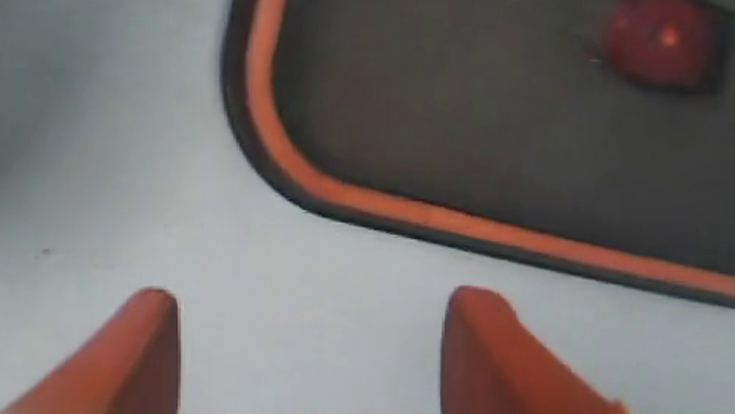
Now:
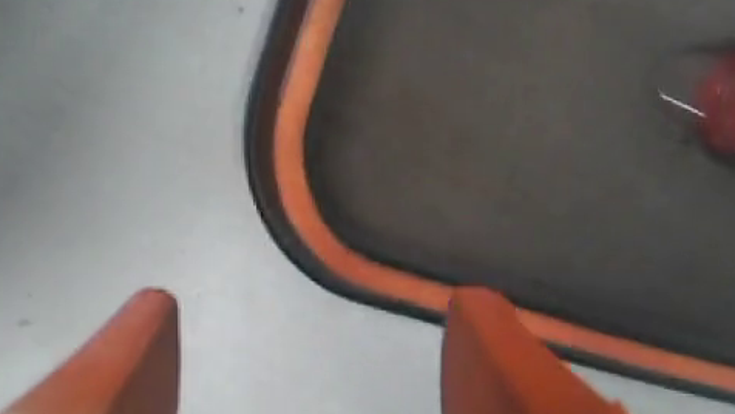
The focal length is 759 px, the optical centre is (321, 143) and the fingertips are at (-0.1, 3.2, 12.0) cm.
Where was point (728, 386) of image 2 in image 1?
[658, 277]
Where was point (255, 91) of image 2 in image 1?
[226, 46]
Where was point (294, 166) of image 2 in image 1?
[266, 106]
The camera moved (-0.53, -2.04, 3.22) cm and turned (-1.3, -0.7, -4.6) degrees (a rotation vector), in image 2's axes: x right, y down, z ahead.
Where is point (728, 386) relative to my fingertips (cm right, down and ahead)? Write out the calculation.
Match in image 1: (658, 277)
Lens distortion: small
With the camera's turn undone = (658, 277) rotated by (1.3, 0.7, 4.6) degrees = (657, 287)
Shift in y = 287 − 386 = -99 px
Pixels from centre = 287 − 143 = 144 px
Depth = (focal length × move down − pixels from centre × move ahead) ÷ shift = (759 × (-2.04) − 144 × 3.22) ÷ (-99) = (-1548.36 − 463.68) ÷ (-99) = -2012.04 ÷ (-99) = 20.3 cm
Right of the camera ≈ 10.7 cm
Down from the camera ≈ 6.4 cm
Offset = (right, down, depth) − fingertips = (10.7, 6.4, 20.3) − (-0.1, 3.2, 12.0) = (10.8, 3.2, 8.3) cm
Between the fingers? no
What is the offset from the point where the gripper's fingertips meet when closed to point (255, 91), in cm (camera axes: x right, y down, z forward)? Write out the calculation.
Match in image 1: (226, 46)
Lens distortion: small
With the camera's turn undone = (226, 46) rotated by (1.3, 0.7, 4.6) degrees = (244, 22)
Shift in y = 22 − 91 = -69 px
Pixels from centre = 22 − 143 = -121 px
Depth = (focal length × move down − pixels from centre × move ahead) ÷ shift = (759 × (-2.04) − (-121) × 3.22) ÷ (-69) = (-1548.36 − (-389.62)) ÷ (-69) = -1158.74 ÷ (-69) = 16.8 cm
Right of the camera = (x − centre x) × depth ÷ focal length = (255 − 321) × 16.8 ÷ 759 = -1.5 cm
Down from the camera = (y − centre y) × depth ÷ focal length = (91 − 143) × 16.8 ÷ 759 = -1.2 cm
Offset = (right, down, depth) − fingertips = (-1.5, -1.2, 16.8) − (-0.1, 3.2, 12.0) = (-1.4, -4.4, 4.8) cm
Between the fingers? no
